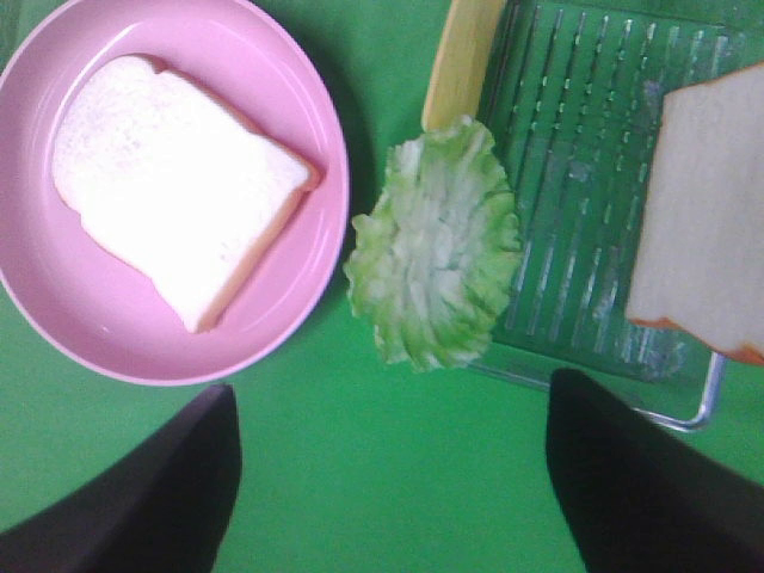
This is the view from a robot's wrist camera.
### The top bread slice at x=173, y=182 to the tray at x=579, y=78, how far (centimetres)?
Estimated: 21.5cm.

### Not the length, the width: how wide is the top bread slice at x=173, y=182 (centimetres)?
roughly 13.5cm

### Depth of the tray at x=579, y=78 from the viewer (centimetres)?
Somewhere near 30.0cm.

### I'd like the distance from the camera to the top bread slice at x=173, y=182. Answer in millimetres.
316mm from the camera.

